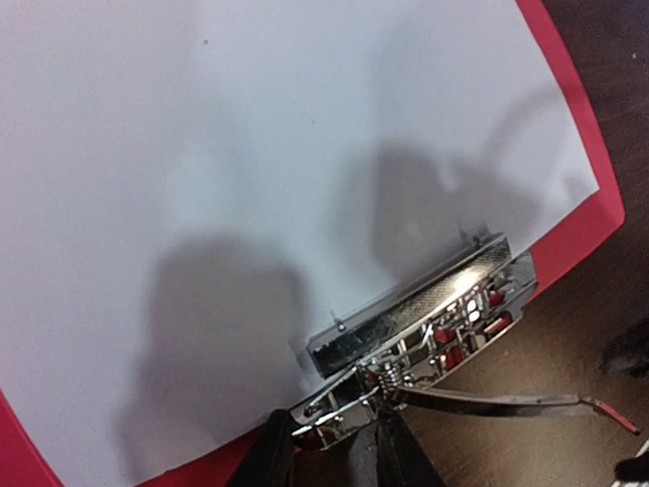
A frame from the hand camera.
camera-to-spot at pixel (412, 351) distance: 0.106 m
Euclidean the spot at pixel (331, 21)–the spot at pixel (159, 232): 0.076 m
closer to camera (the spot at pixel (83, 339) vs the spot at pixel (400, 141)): The spot at pixel (83, 339)
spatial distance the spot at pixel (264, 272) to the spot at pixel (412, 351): 0.047 m
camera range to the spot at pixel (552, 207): 0.128 m
